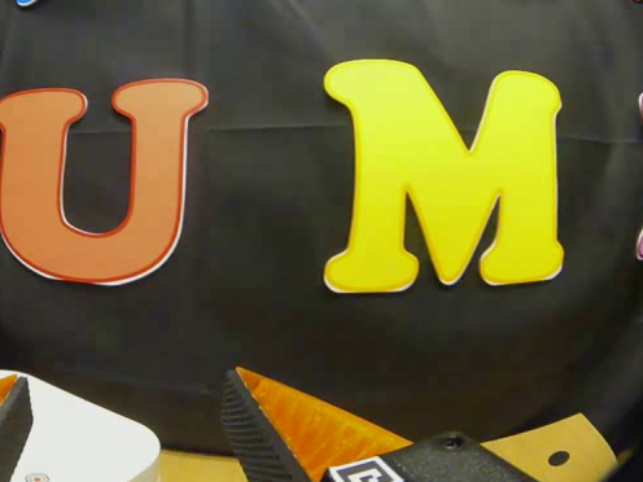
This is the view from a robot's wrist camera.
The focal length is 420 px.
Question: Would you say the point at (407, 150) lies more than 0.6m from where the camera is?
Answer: no

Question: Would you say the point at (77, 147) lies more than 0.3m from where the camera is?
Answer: yes

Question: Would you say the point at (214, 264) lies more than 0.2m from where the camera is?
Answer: yes

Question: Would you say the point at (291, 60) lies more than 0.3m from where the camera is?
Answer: yes

